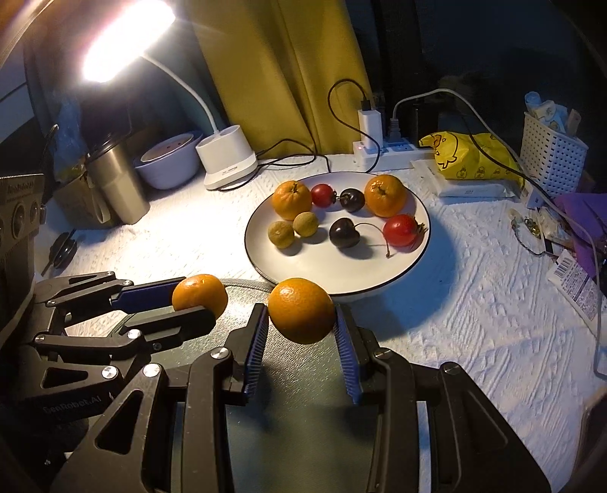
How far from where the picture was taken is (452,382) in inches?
2.12

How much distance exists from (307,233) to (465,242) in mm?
166

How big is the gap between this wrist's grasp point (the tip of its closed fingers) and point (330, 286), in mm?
66

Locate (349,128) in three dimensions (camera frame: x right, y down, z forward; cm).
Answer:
(8.2, -19.9, 34.7)

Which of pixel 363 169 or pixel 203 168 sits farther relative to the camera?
pixel 203 168

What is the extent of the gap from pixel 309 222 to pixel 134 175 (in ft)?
1.099

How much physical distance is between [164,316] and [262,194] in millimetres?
254

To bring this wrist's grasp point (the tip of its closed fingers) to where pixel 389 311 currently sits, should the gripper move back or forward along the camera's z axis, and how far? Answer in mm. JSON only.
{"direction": "forward", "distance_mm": 40}

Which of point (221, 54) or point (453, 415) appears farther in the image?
point (221, 54)

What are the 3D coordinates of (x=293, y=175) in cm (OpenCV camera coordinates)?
(-1.1, -11.6, 35.8)

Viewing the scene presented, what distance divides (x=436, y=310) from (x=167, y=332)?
0.186 meters

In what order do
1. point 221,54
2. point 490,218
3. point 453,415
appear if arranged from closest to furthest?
point 453,415 < point 490,218 < point 221,54

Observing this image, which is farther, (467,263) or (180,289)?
(467,263)

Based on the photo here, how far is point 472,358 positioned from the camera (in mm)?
122

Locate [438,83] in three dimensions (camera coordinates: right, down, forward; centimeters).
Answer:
(28.9, -34.5, 33.5)

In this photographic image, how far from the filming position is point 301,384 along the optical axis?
0.140m

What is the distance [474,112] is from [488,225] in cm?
13.2

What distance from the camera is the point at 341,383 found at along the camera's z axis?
0.135 meters

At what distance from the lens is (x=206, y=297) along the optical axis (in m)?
0.130

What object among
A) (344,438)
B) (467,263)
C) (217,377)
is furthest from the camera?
(467,263)

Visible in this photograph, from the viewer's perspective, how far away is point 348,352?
3.42 inches

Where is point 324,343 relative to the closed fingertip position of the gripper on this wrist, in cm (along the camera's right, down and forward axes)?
(1.6, 3.2, 3.0)

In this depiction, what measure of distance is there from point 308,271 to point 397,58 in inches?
14.99

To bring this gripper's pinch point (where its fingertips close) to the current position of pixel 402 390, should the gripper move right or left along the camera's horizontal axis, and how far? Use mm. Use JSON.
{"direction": "right", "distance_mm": 29}

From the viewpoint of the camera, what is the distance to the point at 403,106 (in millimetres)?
281

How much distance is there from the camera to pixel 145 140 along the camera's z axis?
16.09 inches

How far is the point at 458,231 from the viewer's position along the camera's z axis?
209 millimetres
